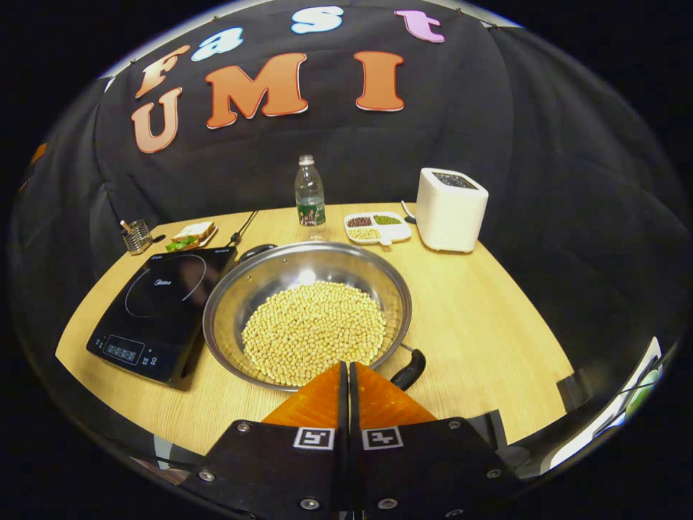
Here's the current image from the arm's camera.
distance from camera to the sandwich at pixel (190, 235)? (Unit: cm) Leave out the unit.
54.0
distance from camera to the spot at (150, 299)? (Unit: cm) Leave out the unit.
29.5
distance from camera to the wide steel pot at pixel (273, 278)? (Unit: cm) Leave out the unit.
35.2
